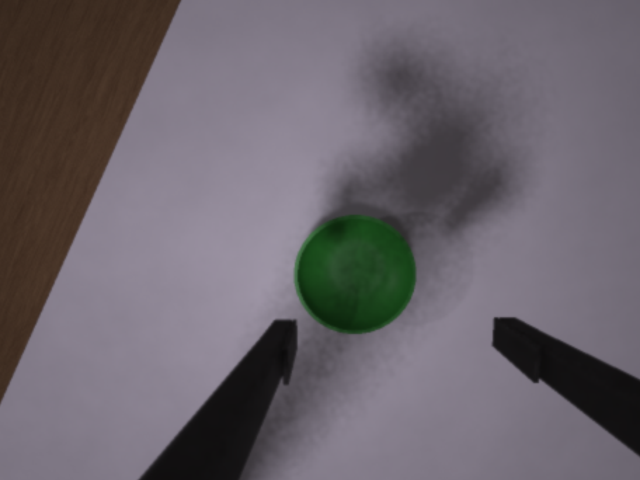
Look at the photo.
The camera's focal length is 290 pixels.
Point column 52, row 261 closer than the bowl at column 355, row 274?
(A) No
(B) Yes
A
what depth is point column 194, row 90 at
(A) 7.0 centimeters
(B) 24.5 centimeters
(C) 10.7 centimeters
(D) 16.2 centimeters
B
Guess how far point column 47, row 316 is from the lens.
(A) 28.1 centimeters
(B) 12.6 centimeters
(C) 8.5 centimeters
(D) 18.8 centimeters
A
